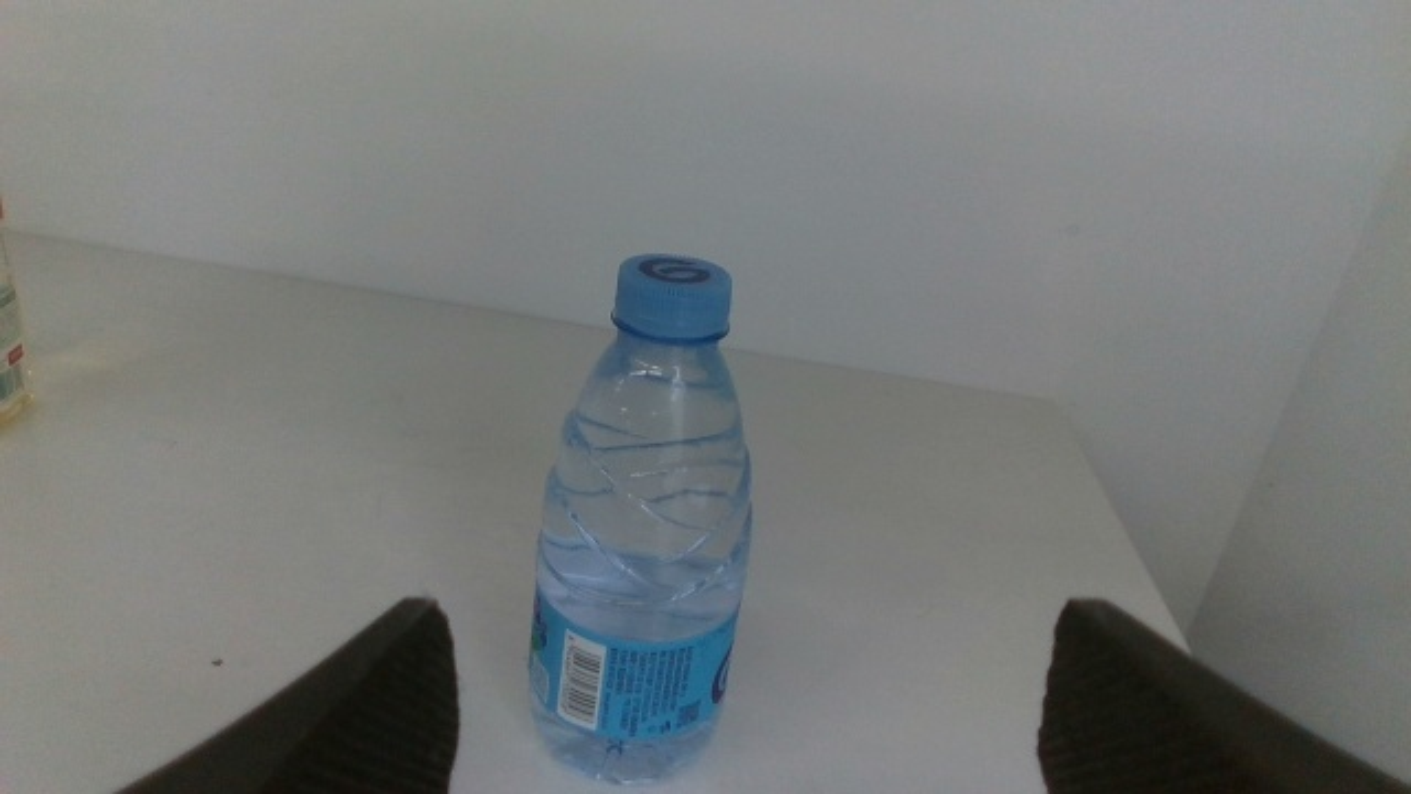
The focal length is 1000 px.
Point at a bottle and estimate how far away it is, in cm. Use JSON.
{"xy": [644, 537], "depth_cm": 27.5}
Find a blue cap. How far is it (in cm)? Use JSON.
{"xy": [673, 287], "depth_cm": 26.5}
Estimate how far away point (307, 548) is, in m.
0.404
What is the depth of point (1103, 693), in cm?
10.3
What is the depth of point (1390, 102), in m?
0.567
